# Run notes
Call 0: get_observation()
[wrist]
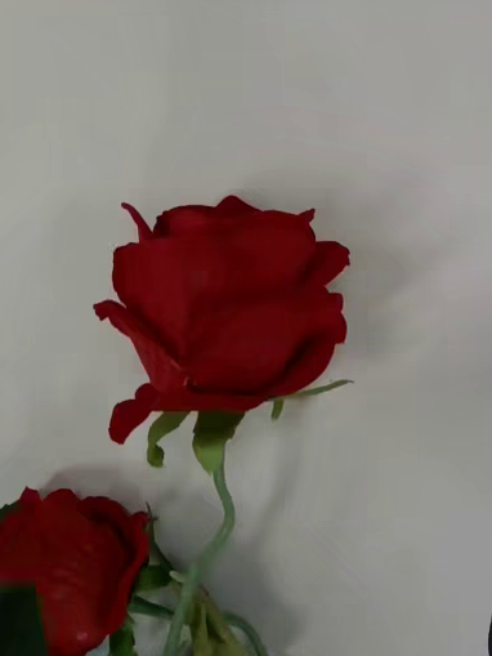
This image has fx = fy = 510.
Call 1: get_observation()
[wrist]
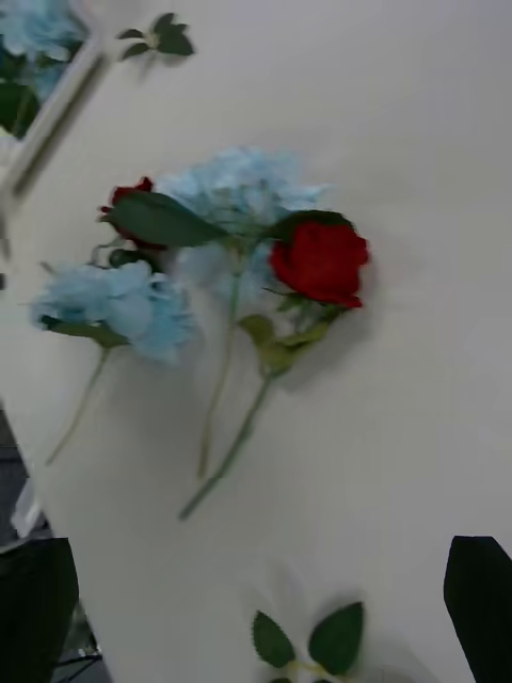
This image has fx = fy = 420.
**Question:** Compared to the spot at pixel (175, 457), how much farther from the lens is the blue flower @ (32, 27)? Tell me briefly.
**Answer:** My estimate is 8.6 inches.

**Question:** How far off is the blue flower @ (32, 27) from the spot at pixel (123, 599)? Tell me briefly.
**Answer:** Roughly 32.1 inches.

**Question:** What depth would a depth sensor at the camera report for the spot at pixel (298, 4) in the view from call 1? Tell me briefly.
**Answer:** Depth: 19.9 inches.

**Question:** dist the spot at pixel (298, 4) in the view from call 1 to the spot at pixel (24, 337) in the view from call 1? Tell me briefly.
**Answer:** Around 23.1 inches.

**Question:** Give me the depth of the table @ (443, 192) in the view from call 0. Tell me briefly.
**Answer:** It's roughly 6.9 inches from the lens.

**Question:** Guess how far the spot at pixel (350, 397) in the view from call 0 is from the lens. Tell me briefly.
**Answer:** The camera is 8.0 inches from the spot at pixel (350, 397) in the view from call 0.

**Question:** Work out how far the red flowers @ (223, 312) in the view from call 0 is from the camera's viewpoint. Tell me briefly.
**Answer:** 5.6 inches, roughly.

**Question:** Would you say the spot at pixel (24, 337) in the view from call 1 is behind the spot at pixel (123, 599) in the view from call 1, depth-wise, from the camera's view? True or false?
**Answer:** True

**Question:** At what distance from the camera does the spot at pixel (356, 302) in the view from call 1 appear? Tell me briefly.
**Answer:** Estimated at 13.3 inches.

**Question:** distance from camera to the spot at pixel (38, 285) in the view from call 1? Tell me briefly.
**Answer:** Somewhere near 25.6 inches.

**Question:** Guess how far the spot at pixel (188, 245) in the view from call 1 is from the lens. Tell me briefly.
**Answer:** It's roughly 13.3 inches from the lens.

